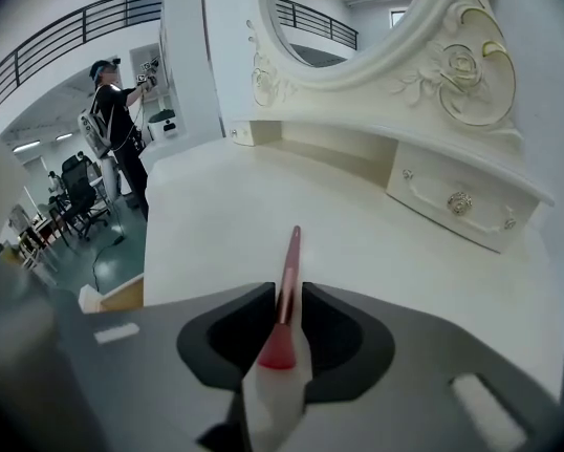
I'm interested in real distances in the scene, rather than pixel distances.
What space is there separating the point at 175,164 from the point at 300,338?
592 millimetres

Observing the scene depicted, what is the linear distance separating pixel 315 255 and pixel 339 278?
0.111 feet

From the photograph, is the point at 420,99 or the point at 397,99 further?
the point at 397,99

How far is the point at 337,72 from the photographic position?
0.765 ft

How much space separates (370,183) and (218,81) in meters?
1.211

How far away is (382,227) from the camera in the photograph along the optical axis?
0.172 meters

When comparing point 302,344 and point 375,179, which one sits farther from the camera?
point 375,179

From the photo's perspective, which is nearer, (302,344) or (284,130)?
(302,344)

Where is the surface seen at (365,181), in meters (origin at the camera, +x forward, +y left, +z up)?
(0.245, -0.143, 0.074)

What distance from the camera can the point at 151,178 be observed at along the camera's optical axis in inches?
15.98

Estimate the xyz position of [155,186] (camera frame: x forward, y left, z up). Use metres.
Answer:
(0.356, 0.340, 0.099)

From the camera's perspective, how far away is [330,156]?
33.8 cm

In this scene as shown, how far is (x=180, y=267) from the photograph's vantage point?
0.544ft

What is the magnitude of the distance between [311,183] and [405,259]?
0.181m

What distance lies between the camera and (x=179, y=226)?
0.723ft

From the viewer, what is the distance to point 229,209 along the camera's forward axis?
235 mm

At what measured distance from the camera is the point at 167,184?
1.145 ft
